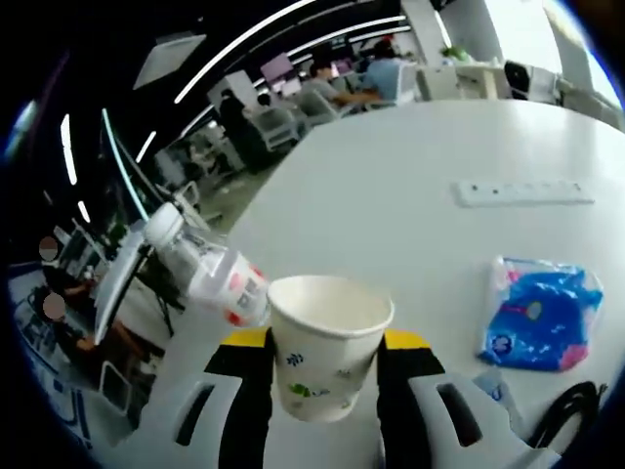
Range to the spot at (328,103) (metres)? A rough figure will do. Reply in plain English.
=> It's 1.6 m away.
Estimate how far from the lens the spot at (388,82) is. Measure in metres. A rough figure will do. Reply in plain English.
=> 1.3 m or so.
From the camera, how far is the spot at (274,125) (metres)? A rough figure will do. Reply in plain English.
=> Roughly 2.3 m.
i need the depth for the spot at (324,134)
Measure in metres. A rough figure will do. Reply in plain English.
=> It's about 0.7 m away.
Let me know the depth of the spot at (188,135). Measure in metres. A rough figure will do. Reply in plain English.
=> 3.7 m from the camera.
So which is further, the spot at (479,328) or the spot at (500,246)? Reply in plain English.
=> The spot at (500,246) is deeper.
